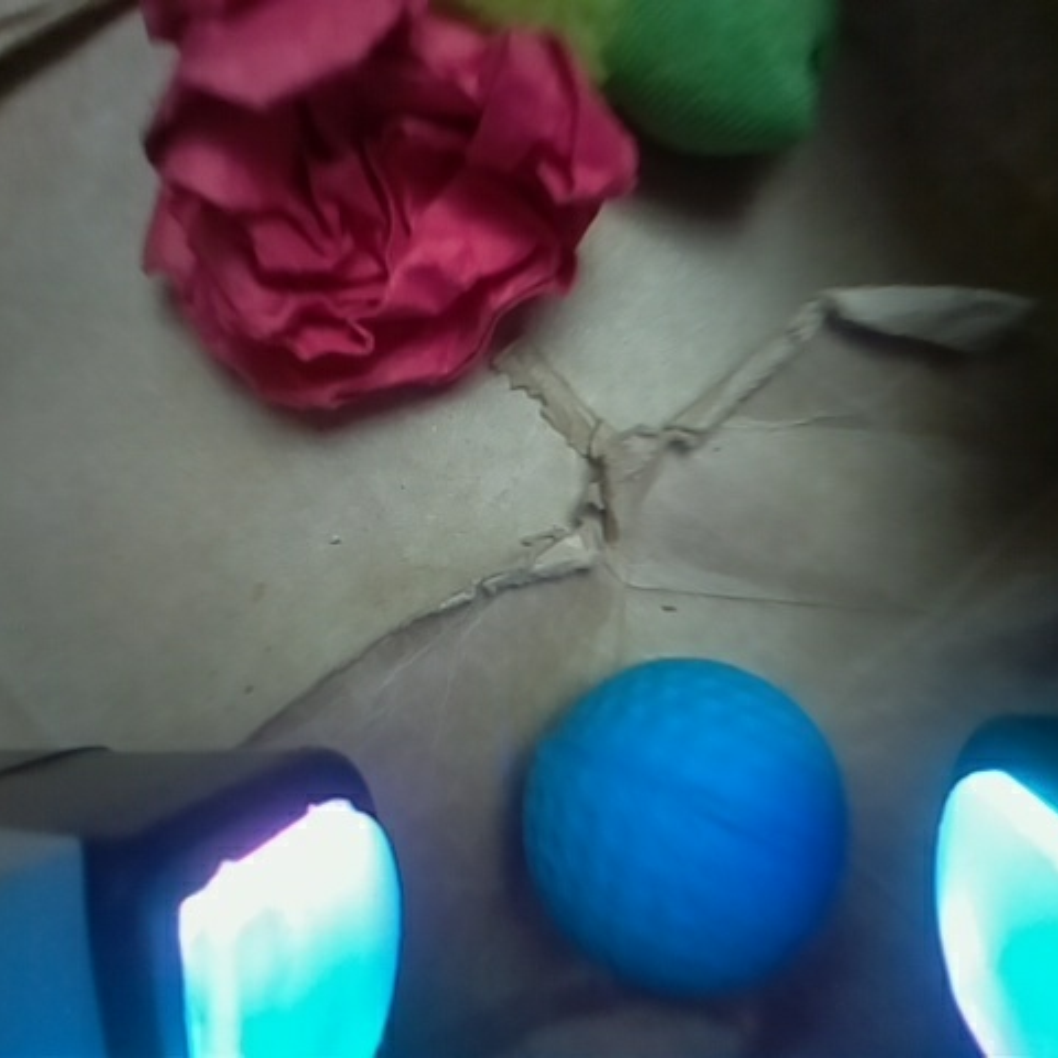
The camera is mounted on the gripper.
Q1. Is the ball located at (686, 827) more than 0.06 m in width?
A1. no

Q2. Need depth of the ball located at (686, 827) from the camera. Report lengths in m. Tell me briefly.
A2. The ball located at (686, 827) sits about 0.080 m away.

